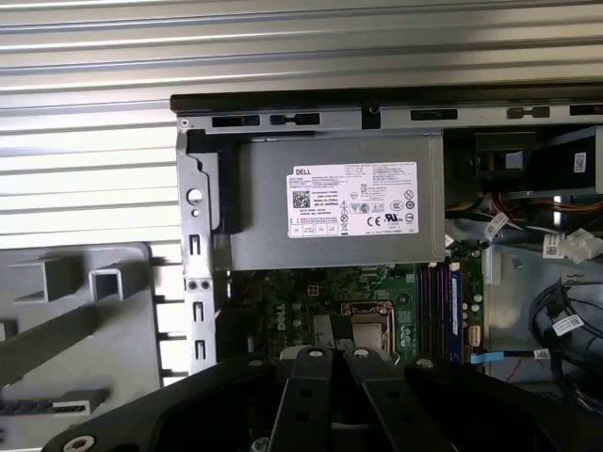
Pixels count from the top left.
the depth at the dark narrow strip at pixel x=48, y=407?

369 millimeters

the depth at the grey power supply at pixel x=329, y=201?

223 millimeters

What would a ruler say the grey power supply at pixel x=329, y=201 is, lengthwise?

121 millimeters

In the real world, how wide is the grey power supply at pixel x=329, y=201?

76 millimeters

